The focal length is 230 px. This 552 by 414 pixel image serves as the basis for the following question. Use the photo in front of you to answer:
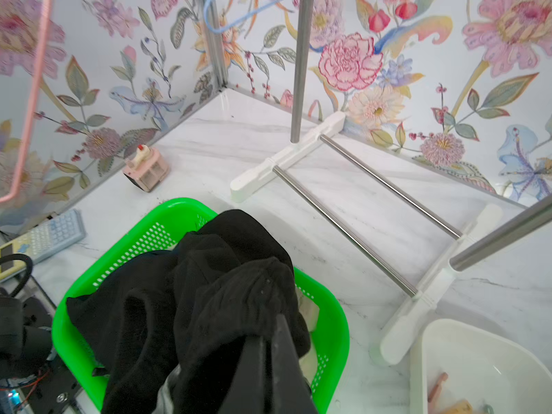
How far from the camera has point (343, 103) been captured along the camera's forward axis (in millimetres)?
653

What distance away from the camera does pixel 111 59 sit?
53.5cm

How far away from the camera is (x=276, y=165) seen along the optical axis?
0.55 metres

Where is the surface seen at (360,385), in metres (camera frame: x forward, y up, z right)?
(0.366, -0.251, 0.126)

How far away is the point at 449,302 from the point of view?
43.3 cm

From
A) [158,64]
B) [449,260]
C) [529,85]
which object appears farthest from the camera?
[158,64]

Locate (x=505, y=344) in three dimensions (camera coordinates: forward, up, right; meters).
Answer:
(0.347, -0.180, 0.322)

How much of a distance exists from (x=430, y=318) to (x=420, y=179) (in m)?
0.30

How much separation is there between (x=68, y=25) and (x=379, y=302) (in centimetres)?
79.4

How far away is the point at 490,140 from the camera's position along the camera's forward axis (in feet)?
1.74

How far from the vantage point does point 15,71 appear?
1.355 ft

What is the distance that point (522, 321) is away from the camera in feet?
1.38

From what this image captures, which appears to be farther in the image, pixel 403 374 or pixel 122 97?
pixel 122 97

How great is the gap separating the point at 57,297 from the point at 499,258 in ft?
2.79

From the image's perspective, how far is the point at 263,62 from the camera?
706 mm

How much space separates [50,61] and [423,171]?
87.1cm

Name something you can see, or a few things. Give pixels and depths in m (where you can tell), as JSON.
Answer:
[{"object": "black shorts", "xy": [216, 273]}, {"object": "white tub", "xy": [480, 344], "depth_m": 0.364}]

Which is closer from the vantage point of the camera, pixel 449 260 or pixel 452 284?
pixel 449 260
